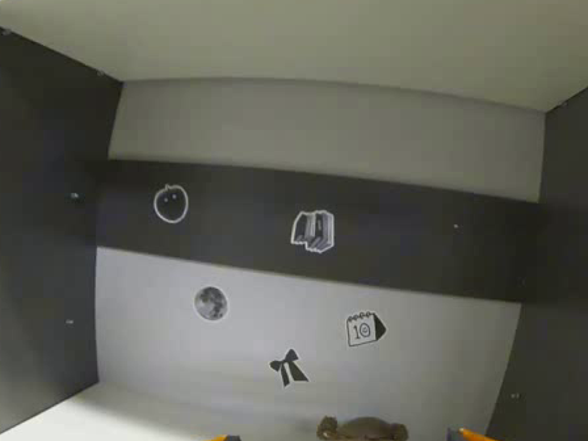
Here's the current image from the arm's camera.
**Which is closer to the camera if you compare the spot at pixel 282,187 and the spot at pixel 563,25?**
the spot at pixel 563,25

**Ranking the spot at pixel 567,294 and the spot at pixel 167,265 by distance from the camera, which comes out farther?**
the spot at pixel 167,265

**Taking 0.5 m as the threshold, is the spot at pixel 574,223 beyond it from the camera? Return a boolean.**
false

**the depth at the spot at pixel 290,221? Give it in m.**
0.428 m

